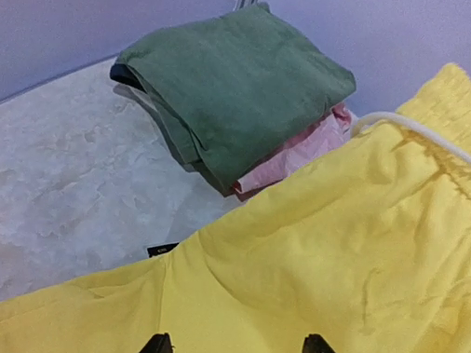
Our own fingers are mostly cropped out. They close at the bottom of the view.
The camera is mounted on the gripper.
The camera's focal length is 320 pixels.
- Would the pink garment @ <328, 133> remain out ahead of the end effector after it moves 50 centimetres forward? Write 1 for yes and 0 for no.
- 0
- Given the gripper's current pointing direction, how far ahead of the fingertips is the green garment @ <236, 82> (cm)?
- Roughly 32.3 centimetres
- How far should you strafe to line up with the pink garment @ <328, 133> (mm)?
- Right: 124 millimetres
